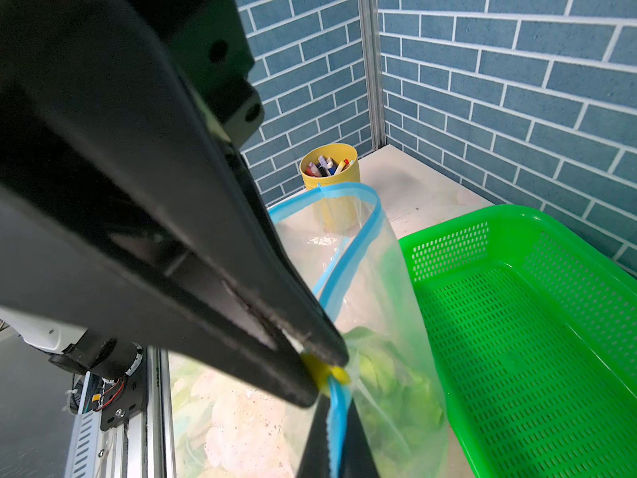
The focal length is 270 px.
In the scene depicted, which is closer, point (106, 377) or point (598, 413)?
point (598, 413)

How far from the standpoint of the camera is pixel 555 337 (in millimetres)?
365

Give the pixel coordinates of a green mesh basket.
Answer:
(460, 240)

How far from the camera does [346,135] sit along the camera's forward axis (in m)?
0.817

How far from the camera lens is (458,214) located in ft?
1.870

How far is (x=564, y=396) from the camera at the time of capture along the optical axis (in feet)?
1.045

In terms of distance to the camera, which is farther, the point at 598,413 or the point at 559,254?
the point at 559,254

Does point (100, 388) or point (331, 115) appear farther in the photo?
point (331, 115)

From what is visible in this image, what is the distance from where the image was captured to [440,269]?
0.458m

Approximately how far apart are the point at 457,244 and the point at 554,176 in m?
0.204

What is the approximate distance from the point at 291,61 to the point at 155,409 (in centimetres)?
70.8

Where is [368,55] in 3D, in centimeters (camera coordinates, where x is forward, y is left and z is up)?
(70.3, -13.1, 43.9)

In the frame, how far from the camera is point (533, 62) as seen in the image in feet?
1.320

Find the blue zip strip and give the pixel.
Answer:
(360, 244)

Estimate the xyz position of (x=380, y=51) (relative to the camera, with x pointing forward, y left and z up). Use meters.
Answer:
(0.683, -0.158, 0.438)

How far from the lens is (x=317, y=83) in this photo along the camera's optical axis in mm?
700

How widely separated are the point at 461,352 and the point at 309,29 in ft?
2.257

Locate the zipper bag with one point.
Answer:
(381, 298)

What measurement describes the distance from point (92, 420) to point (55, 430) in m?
0.070

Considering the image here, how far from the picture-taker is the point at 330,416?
0.254ft
